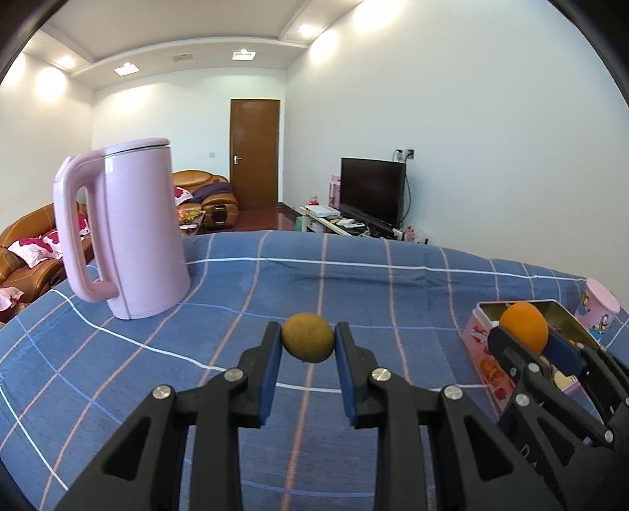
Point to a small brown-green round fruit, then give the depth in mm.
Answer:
(308, 337), 107 mm

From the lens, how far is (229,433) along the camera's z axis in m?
0.053

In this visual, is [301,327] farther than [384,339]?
No

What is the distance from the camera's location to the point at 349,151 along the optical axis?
2102 millimetres

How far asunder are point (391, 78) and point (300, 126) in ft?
6.472

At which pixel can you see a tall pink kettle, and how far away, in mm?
(133,232), 216 mm

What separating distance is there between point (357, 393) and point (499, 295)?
1.099 ft

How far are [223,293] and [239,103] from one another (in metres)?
4.284

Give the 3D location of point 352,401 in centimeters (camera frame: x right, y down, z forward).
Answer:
(1.5, 4.4, 7.1)

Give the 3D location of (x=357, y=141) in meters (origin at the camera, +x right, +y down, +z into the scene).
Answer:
(0.454, -1.170, 1.952)

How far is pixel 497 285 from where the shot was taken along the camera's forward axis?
27.8 cm

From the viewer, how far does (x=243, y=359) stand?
9.2 centimetres

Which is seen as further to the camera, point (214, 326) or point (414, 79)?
point (414, 79)

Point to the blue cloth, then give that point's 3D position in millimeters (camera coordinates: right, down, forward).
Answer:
(354, 286), at (59, 23, 303)

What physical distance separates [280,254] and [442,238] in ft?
4.293

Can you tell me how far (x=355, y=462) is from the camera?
0.122m

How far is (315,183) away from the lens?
2872mm

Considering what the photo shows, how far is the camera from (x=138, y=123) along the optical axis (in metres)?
2.711

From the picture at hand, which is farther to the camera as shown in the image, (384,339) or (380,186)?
(380,186)

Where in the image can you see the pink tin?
[485,347]

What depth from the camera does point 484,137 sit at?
0.869 meters
